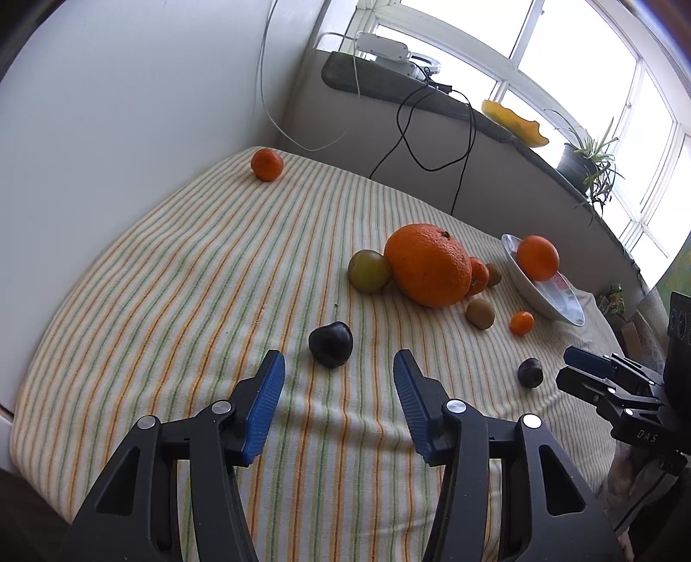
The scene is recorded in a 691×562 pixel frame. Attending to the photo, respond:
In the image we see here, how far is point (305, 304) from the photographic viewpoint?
166 millimetres

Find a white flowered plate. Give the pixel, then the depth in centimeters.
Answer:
[557, 298], 30.9 centimeters

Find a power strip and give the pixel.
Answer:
(384,47)

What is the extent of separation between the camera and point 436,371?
16.1 cm

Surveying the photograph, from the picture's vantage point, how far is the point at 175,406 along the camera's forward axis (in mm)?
96

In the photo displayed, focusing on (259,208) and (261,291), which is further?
(259,208)

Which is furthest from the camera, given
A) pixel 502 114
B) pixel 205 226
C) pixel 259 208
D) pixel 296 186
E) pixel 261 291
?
pixel 502 114

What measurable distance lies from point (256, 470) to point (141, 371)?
0.240 feet

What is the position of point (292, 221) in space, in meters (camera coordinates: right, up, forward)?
(-0.043, 0.059, 0.231)

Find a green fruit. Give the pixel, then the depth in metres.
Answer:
(369,270), 0.185 metres

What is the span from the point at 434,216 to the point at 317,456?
0.335 metres

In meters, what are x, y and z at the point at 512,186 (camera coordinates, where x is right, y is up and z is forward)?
(0.403, 0.238, 0.494)

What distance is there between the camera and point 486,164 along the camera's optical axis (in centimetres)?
47.6

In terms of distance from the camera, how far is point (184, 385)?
104 mm

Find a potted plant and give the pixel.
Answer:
(582, 159)

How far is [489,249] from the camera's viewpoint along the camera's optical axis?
0.350 metres

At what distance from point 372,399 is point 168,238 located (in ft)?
0.582

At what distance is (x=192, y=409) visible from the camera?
98 mm

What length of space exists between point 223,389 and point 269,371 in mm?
34

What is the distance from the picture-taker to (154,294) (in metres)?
0.132

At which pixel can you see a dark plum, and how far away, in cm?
[331, 344], 13.5 cm

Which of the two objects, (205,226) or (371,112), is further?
(371,112)
